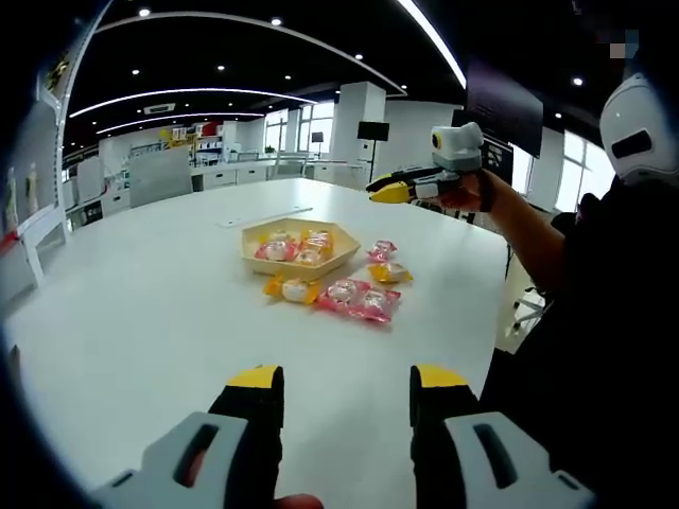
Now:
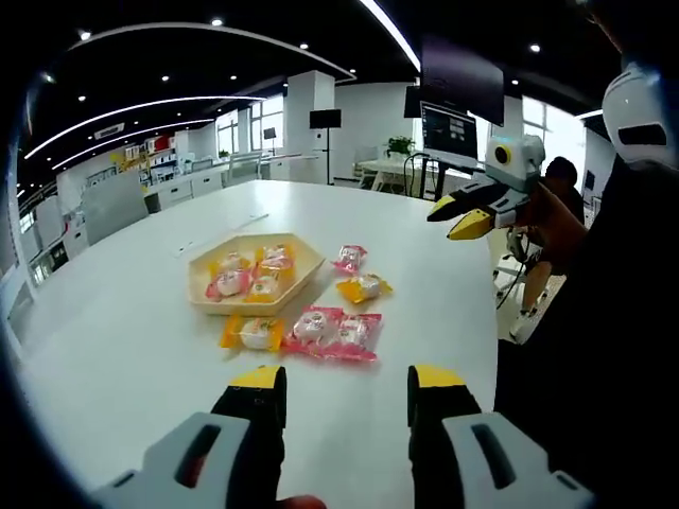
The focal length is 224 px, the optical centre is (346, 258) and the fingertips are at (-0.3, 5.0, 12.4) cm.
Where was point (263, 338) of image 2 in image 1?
[302, 291]
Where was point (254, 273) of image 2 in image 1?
[299, 246]
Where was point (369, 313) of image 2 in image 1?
[391, 290]
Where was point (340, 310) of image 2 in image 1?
[367, 284]
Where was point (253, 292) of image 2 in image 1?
[297, 260]
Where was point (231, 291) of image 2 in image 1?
[278, 257]
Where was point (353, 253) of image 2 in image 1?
[385, 247]
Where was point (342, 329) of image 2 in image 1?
[367, 295]
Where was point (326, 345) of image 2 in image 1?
[353, 305]
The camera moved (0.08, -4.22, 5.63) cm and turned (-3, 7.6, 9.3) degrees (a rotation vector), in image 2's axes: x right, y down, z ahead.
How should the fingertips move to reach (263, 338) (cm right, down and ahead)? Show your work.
Same point in image 1: (302, 291)
Lens distortion: too large to triangulate
Depth ≈ 20.2 cm
Right of the camera ≈ -8.2 cm
Down from the camera ≈ 8.0 cm
From the fingertips = (right, down, depth) - fingertips = (-8.2, 8.0, 20.2) - (-0.3, 5.0, 12.4) = (-7.9, 3.0, 7.8) cm
Is that point where the fingertips would close? no
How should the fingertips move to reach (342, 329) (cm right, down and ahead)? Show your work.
Same point in image 1: (367, 295)
Lens distortion: small
Corrected for the turn = (367, 295) rotated by (3, -7.6, -9.3) degrees = (342, 281)
Shift in y = 281 - 329 = -48 px
Pixels from centre = 281 - 258 = 23 px
Depth = (focal length × move down - pixels from centre × move ahead) / shift = (224 × (-4.22) - 23 × 5.63) / (-48) = (-945.28 - 129.49) / (-48) = -1074.77 / (-48) = 22.4 cm
Right of the camera ≈ -0.4 cm
Down from the camera ≈ 7.3 cm
From the fingertips = (right, down, depth) - fingertips = (-0.4, 7.3, 22.4) - (-0.3, 5.0, 12.4) = (-0.1, 2.3, 10.0) cm
Is that point where the fingertips would close? no
